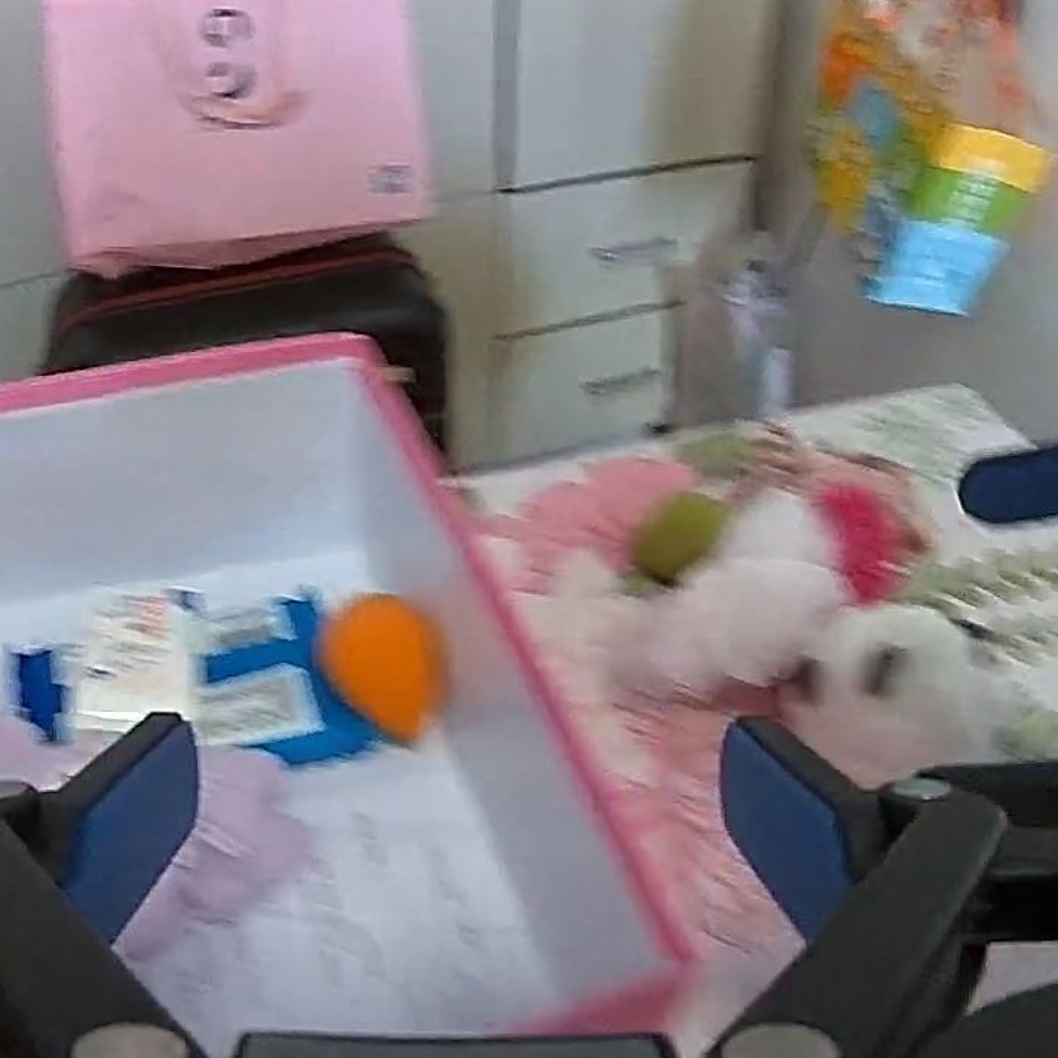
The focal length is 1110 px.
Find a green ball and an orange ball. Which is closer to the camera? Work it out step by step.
Green ball: pixel (679, 528), depth ≈ 46.7 cm
Orange ball: pixel (381, 659), depth ≈ 39.0 cm
Compare the depths: 39.0 < 46.7
Answer: orange ball
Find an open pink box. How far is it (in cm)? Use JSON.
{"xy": [491, 771], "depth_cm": 35.5}
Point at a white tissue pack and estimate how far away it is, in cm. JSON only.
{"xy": [137, 666], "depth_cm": 37.3}
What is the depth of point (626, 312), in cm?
137.3
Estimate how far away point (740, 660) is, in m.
0.39
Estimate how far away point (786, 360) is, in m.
1.31
